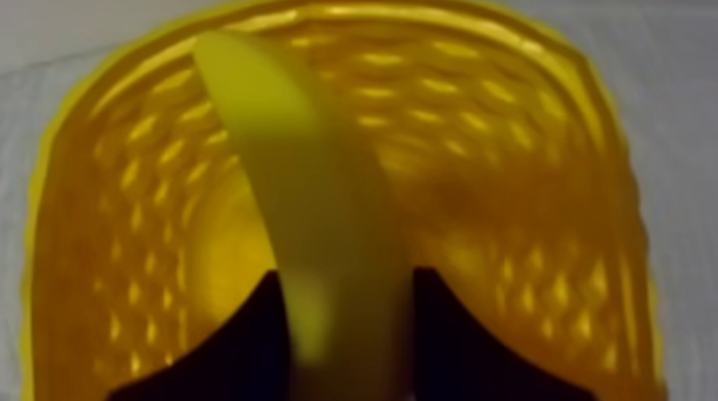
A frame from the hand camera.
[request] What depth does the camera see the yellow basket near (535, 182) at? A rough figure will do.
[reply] about 19 centimetres
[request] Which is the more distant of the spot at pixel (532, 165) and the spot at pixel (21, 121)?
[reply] the spot at pixel (21, 121)
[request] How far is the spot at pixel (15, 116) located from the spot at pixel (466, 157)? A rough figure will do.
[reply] about 27 centimetres
